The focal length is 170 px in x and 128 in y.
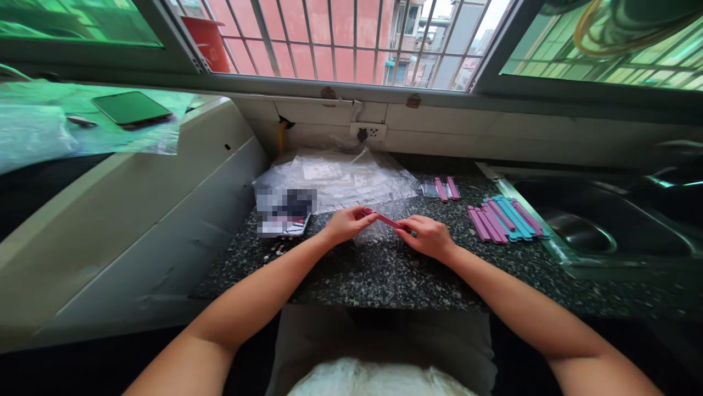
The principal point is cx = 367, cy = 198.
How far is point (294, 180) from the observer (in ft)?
1.537

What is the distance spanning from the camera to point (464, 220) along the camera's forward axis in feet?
1.389

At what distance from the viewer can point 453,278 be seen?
31.4cm

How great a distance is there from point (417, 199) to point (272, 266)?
1.212 ft

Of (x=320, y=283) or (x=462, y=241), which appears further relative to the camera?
(x=462, y=241)

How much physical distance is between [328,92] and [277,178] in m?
0.345

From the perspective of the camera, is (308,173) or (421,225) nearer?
(421,225)

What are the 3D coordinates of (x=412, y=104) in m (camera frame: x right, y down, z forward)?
(0.128, -0.357, 0.497)

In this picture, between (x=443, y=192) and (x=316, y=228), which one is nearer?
(x=316, y=228)

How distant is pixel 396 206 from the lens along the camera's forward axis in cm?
44.2

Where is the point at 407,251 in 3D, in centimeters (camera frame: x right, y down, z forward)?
(7.9, 14.2, 34.8)

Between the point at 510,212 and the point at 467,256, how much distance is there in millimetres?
244

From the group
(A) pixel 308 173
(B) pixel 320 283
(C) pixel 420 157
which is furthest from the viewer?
(C) pixel 420 157

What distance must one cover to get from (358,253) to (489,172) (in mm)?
563

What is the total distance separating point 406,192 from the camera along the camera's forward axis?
0.479m

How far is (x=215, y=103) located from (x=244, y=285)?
1.550 feet

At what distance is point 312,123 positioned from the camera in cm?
61.6

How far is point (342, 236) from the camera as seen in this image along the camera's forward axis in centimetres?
29.0

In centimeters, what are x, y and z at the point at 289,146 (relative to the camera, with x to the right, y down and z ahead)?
(-27.0, -23.7, 59.6)

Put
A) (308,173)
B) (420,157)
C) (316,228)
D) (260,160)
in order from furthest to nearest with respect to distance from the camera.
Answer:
(420,157), (260,160), (308,173), (316,228)

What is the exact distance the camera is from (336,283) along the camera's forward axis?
0.295m

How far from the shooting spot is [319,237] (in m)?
0.285

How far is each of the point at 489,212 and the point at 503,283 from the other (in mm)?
240
